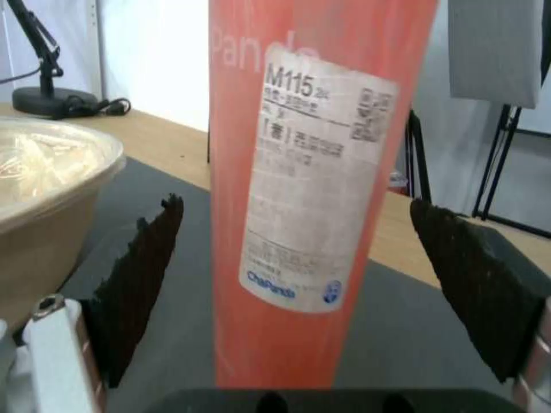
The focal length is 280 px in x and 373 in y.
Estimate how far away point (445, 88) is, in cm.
209.8
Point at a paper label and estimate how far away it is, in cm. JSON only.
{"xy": [326, 112], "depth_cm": 7.2}
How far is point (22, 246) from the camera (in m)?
0.134
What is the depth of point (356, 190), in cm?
8.1
